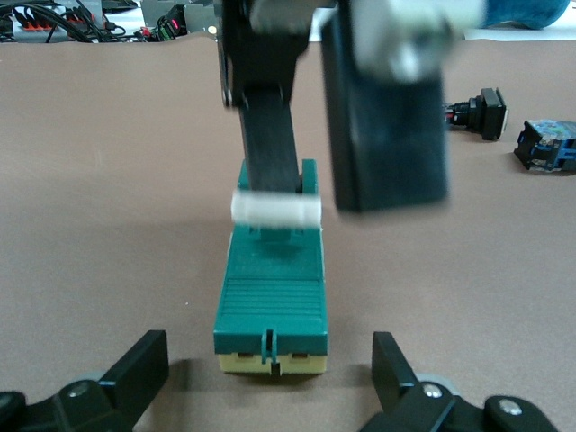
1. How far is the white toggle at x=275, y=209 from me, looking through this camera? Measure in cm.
around 15.2 centimetres
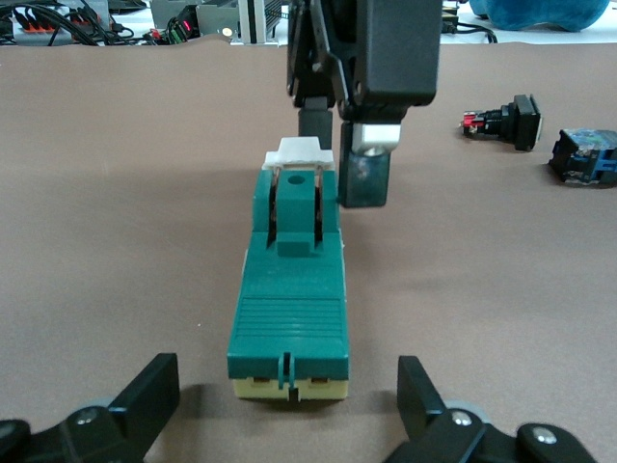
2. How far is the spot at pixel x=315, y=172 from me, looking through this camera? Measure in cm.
around 19.8 centimetres
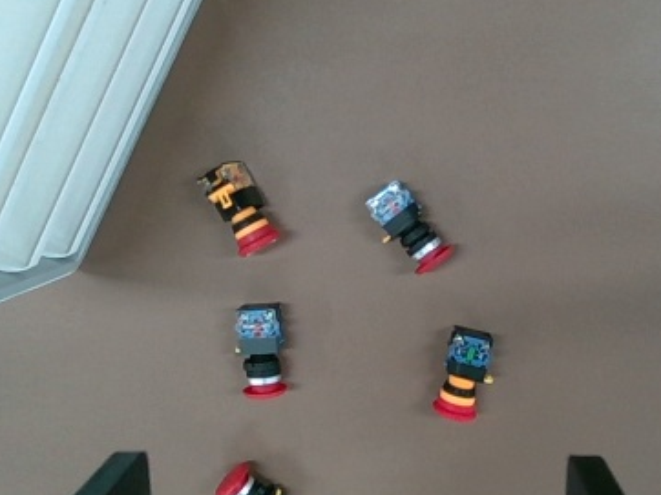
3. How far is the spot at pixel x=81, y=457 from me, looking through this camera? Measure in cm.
around 67.1 centimetres
